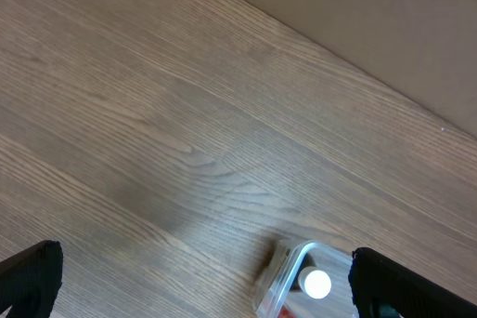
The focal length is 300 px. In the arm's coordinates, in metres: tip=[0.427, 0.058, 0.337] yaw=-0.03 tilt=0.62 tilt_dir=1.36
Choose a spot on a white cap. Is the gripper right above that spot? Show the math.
White cap: at (314, 281)
Going straight down, the gripper lands at: (172, 211)
Gap right in the picture ≈ 0.150 m
Gap up in the picture ≈ -0.069 m
Picture right, in the arm's axes = (cos(yaw), sin(yaw)) = (cos(-0.03), sin(-0.03)) = (1.000, -0.030)
Picture up, in the arm's axes = (-sin(yaw), cos(yaw)) = (0.030, 1.000)
Move = gap right * picture right + gap up * picture up = 0.150 * (1.000, -0.030) + (-0.069) * (0.030, 1.000) = (0.148, -0.074) m
New position = tip + move = (0.427, 0.058) + (0.148, -0.074) = (0.575, -0.016) m
Length of the move = sqrt(0.148^2 + (-0.074)^2) = 0.165 m
Lined up (within 0.02 m)? 0.165 >= 0.02, so no
